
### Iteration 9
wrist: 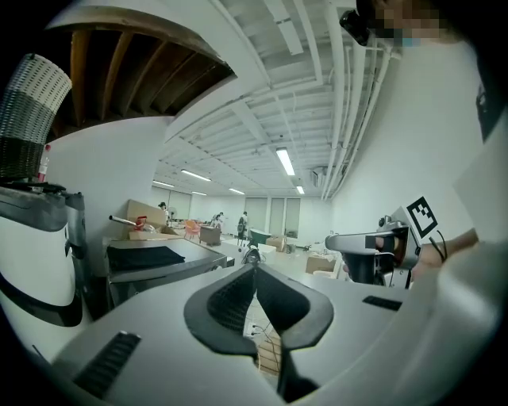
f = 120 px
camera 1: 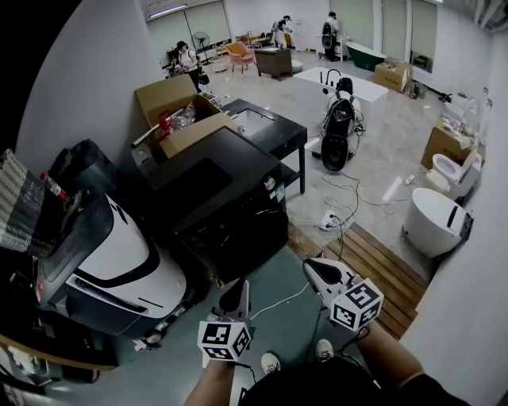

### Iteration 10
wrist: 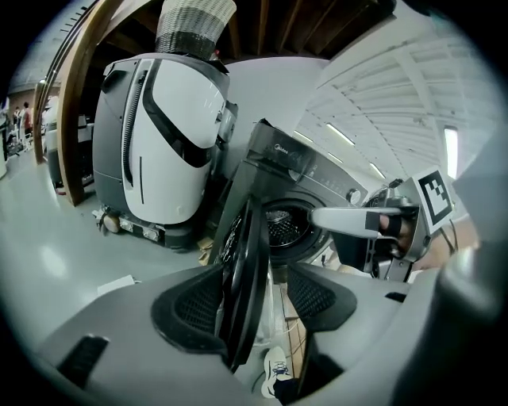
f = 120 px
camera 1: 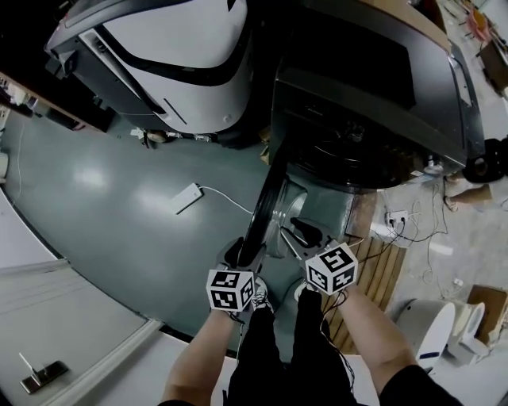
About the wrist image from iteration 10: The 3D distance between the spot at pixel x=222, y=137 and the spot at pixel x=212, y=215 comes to 0.79 m.
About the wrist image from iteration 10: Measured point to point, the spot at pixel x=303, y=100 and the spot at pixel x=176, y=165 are 1.99 m apart.
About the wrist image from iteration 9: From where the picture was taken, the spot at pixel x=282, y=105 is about 1.35 m away.
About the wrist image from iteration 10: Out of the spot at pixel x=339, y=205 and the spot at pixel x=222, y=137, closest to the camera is the spot at pixel x=339, y=205.
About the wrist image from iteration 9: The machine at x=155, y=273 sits 0.34 m from the camera.
